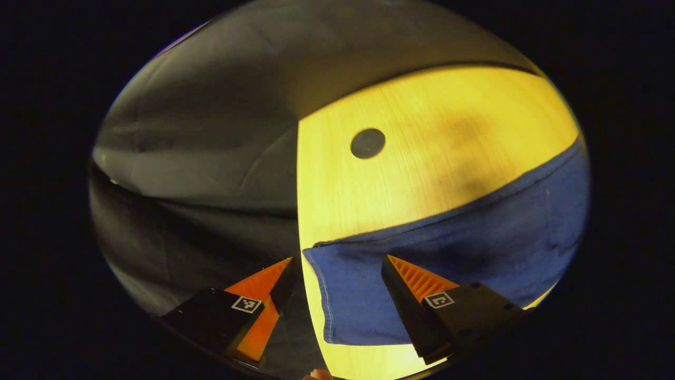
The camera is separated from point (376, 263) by 15.7 cm.
